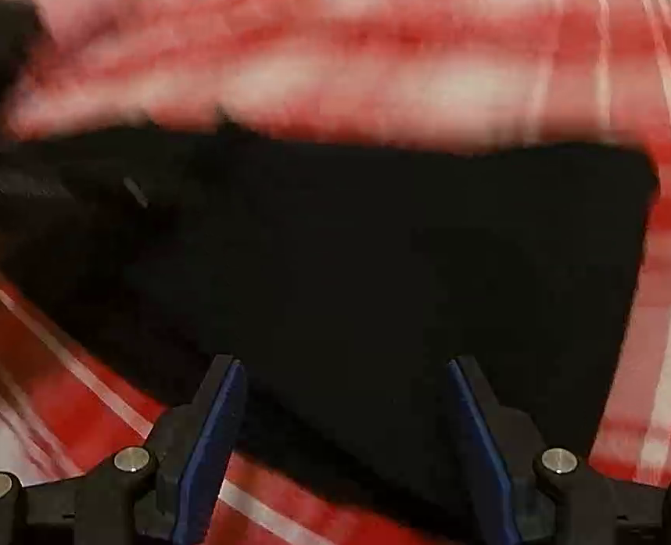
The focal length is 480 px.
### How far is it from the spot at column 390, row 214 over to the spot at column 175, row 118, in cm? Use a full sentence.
The vector from the spot at column 390, row 214 to the spot at column 175, row 118 has a length of 26.0 cm.

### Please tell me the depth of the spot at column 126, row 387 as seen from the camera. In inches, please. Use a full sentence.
The spot at column 126, row 387 lies at roughly 8.1 in from the camera.

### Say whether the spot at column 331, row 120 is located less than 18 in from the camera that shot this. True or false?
true

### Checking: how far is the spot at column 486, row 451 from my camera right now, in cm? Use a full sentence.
The camera sees the spot at column 486, row 451 at a depth of 8.3 cm.

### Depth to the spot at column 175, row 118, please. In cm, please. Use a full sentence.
The estimated depth of the spot at column 175, row 118 from the camera is 37.0 cm.

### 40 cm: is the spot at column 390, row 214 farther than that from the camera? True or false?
false

